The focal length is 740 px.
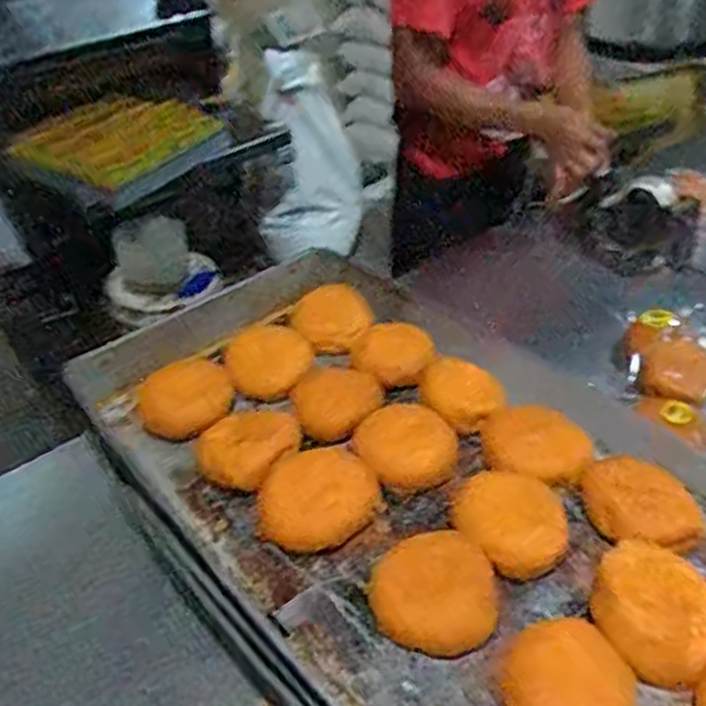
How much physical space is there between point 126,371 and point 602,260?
2.980 feet

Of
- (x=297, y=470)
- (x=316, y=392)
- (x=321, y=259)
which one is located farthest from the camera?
(x=321, y=259)

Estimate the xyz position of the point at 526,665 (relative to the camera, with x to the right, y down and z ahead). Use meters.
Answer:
(0.134, 0.240, 0.569)

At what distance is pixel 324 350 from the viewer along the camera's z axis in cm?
87.9

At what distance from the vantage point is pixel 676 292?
130.8 centimetres

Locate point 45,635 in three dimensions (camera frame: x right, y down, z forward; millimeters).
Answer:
(-305, 281, 735)

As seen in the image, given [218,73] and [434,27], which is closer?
[434,27]

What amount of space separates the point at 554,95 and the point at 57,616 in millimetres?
1365

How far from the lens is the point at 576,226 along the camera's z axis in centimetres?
141.4

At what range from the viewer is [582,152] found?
55.74 inches

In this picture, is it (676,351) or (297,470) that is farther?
(676,351)

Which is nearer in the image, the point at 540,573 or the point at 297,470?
the point at 540,573

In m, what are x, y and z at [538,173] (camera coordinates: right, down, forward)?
(0.369, -0.357, 1.472)

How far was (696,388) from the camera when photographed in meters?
1.015

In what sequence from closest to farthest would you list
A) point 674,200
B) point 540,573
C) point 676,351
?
point 540,573 → point 676,351 → point 674,200

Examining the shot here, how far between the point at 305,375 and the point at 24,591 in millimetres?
364

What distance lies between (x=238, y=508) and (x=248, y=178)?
207.8 centimetres

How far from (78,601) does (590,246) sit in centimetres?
107.4

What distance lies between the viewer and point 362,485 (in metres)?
0.715

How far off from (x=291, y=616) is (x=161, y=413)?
0.298 meters

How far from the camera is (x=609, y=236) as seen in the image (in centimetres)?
137.3

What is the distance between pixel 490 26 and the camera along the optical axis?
1.362m

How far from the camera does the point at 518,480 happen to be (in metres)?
0.676
